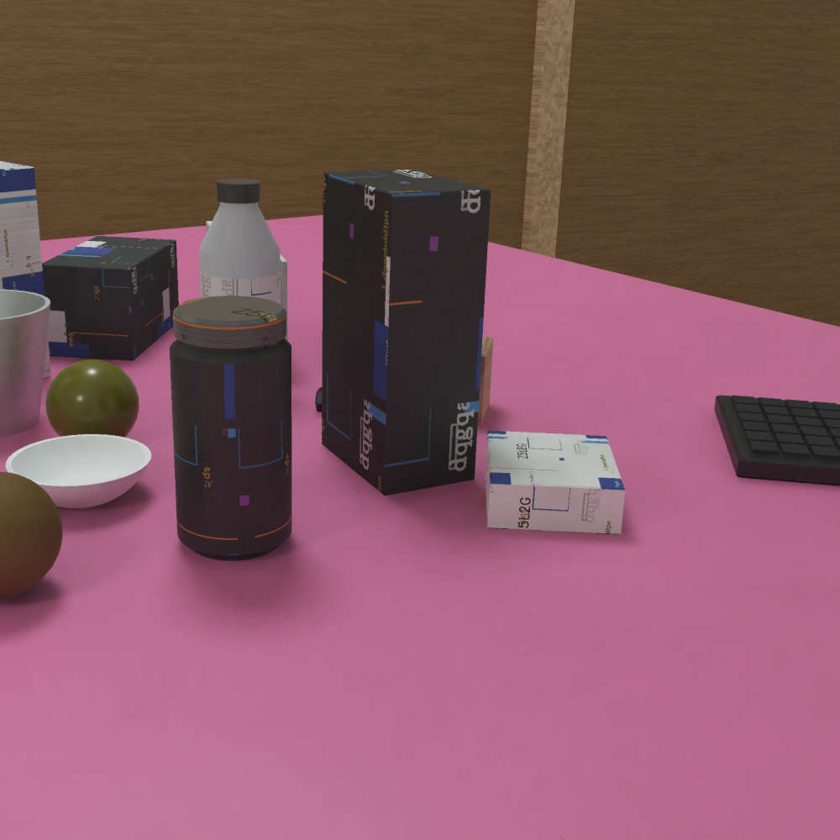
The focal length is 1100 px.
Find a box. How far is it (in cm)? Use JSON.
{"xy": [111, 296], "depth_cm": 86.6}
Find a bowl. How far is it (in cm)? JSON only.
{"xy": [81, 467], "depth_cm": 65.5}
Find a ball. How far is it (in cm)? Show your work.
Location: (92, 400)
Endpoints: (46, 397), (138, 398)
Apparent span = sqrt((138 - 46)^2 + (398 - 397)^2) = 92 px
Physical span ≈ 5.4 cm
Depth = focal length * physical span / apparent span = 1100 * 5.4 / 92 = 64.6 cm
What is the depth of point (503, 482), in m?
0.602
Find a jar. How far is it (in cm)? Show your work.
Location: (232, 426)
Endpoints: (230, 296), (231, 560)
Apparent span = sqrt((231 - 230)^2 + (560 - 296)^2) = 264 px
Physical span ≈ 13.3 cm
Depth = focal length * physical span / apparent span = 1100 * 13.3 / 264 = 55.4 cm
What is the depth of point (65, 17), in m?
2.740
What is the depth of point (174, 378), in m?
0.539
